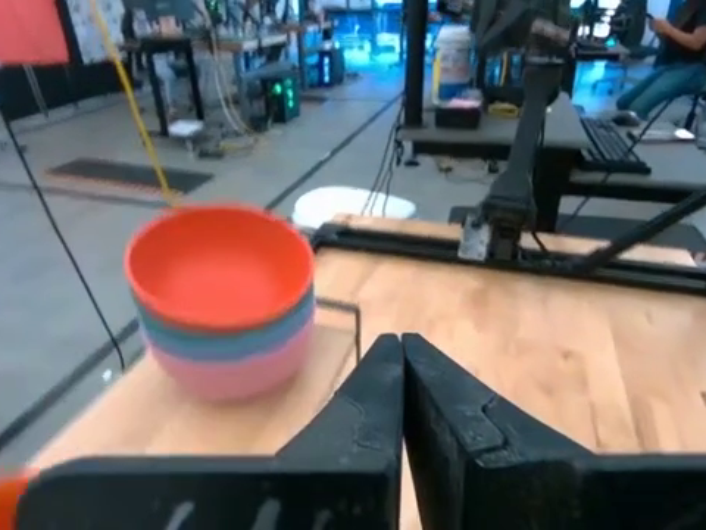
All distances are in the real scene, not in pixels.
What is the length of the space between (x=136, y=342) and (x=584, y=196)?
1854 millimetres

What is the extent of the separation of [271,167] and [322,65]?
98.25 inches

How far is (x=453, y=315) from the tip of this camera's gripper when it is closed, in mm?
680

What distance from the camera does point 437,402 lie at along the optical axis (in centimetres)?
7.2

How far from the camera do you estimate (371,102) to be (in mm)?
5606

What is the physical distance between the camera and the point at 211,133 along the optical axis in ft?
14.932

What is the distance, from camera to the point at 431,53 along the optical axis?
1.340m

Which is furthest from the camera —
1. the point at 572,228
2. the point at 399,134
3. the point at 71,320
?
the point at 71,320

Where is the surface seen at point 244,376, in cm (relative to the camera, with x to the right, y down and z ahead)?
(-8.3, 8.5, 36.7)

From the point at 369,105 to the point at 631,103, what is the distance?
2890 millimetres

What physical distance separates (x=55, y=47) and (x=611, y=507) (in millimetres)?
5686

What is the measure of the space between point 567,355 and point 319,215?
112.9 cm

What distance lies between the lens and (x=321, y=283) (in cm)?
86.0

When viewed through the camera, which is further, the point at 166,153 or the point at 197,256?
the point at 166,153

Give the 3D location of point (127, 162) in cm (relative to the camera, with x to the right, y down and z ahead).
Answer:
(-194.7, -88.3, 413.4)

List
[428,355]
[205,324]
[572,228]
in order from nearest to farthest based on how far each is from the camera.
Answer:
[428,355] < [205,324] < [572,228]

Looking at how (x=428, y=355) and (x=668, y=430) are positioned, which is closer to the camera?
(x=428, y=355)

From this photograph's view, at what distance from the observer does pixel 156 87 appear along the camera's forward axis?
177.79 inches

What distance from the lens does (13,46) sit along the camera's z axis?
4.231 m

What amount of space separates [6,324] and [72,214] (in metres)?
1.253

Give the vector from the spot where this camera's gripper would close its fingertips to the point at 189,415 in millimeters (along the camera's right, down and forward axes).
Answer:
(-154, 110, 303)

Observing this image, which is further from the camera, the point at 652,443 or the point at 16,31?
the point at 16,31

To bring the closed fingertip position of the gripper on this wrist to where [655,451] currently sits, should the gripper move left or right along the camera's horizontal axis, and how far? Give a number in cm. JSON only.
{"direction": "right", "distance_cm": 33.5}

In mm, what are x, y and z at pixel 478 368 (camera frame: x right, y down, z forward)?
(176, 145, 661)

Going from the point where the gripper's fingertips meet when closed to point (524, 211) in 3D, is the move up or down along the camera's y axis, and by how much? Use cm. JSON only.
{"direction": "up", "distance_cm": 11.3}

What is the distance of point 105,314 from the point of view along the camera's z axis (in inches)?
89.75

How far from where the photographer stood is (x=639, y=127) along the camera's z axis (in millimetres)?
1390
